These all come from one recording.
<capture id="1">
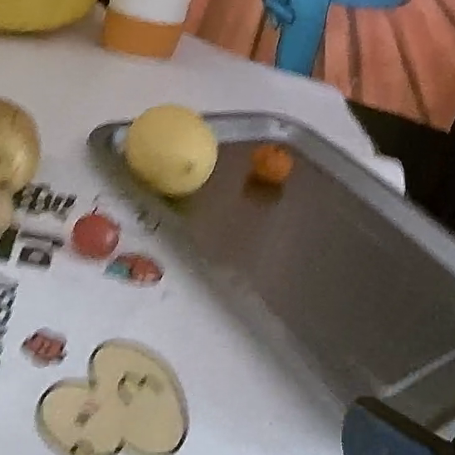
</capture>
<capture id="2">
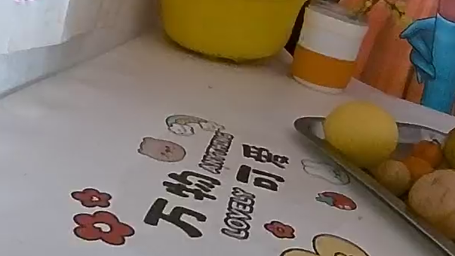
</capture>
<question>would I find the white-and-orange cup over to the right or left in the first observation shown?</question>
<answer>left</answer>
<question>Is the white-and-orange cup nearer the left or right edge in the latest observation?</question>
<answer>right</answer>
